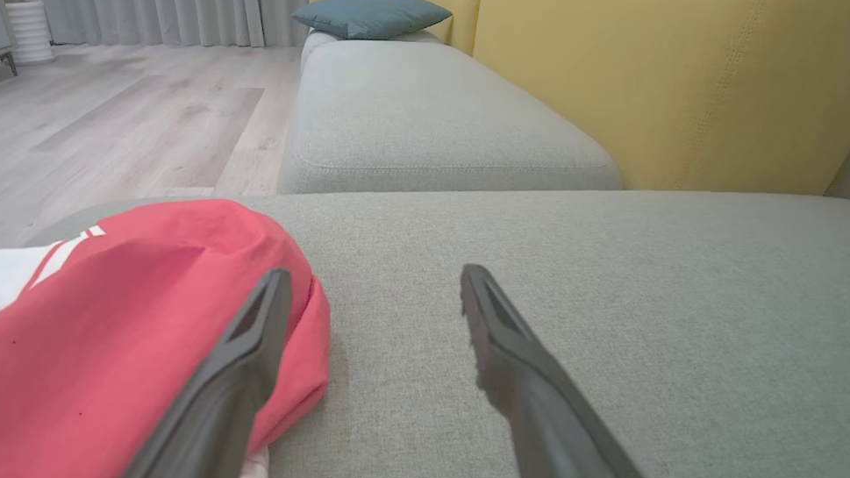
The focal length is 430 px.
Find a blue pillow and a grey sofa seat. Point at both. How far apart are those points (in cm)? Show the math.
Blue pillow: pixel (371, 14), depth ≈ 157.4 cm
Grey sofa seat: pixel (730, 310), depth ≈ 31.0 cm
Difference across the image ≈ 93.5 cm
Depth difference = 157.4 - 31.0 = 126.4 cm
Total distance = sqrt(difference across the image^2 + depth difference^2) = sqrt(93.5^2 + 126.4^2) = 157.2 cm
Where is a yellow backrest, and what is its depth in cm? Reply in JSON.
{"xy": [707, 42], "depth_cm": 58.0}
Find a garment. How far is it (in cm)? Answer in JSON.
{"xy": [28, 404], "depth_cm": 17.6}
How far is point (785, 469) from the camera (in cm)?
21.5
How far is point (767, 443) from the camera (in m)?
0.23
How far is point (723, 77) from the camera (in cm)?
57.2
